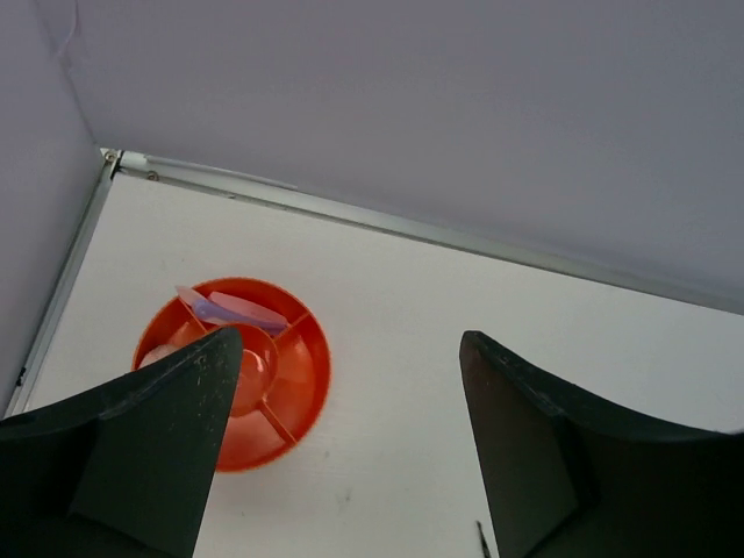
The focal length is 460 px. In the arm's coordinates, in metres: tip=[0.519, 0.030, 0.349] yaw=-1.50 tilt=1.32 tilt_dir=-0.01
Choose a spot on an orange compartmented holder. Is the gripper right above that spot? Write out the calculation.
Orange compartmented holder: pixel (300, 366)
Spot straight below the gripper: (273, 430)
Gap right in the picture ≈ 0.019 m
Gap up in the picture ≈ 0.054 m
Picture right, in the arm's axes = (cos(yaw), sin(yaw)) = (cos(-1.50), sin(-1.50)) = (0.071, -0.997)
Picture up, in the arm's axes = (-sin(yaw), cos(yaw)) = (0.997, 0.071)
Move = gap right × picture right + gap up × picture up = 0.019 × (0.071, -0.997) + 0.054 × (0.997, 0.071) = (0.055, -0.015) m
Target = tip + move = (0.519, 0.030) + (0.055, -0.015) = (0.574, 0.015) m
Distance to move = √(0.055² + (-0.015)²) = 0.057 m
Lined up (within 0.02 m)? 0.057 ≥ 0.02, so no
